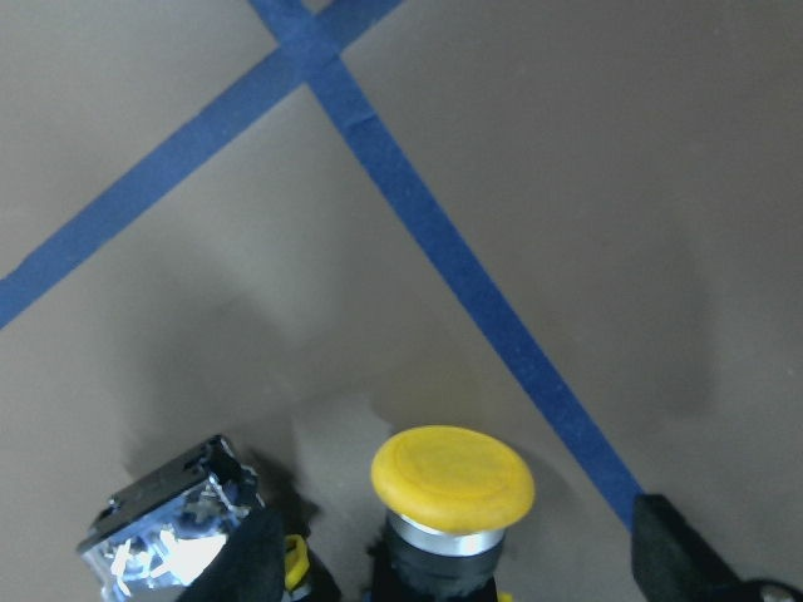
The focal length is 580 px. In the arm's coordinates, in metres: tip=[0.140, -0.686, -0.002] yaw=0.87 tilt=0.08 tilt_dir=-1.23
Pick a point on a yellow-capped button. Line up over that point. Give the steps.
Yellow-capped button: at (453, 477)
Where the gripper would land: (450, 511)
Error right in the image ≈ 0.000 m
Error up in the image ≈ 0.021 m
Image right, in the arm's axes = (cos(yaw), sin(yaw)) = (cos(0.87), sin(0.87)) = (0.645, 0.764)
Image up, in the arm's axes = (-sin(yaw), cos(yaw)) = (-0.764, 0.645)
Move = error right × image right + error up × image up = 0.000 × (0.645, 0.764) + 0.021 × (-0.764, 0.645) = (-0.016, 0.014) m
Target = tip + move = (0.140, -0.686) + (-0.016, 0.014) = (0.124, -0.672) m
Length of the move = √((-0.016)² + 0.014²) = 0.021 m
Lined up already (within 0.02 m)? 0.021 ≥ 0.02, so no
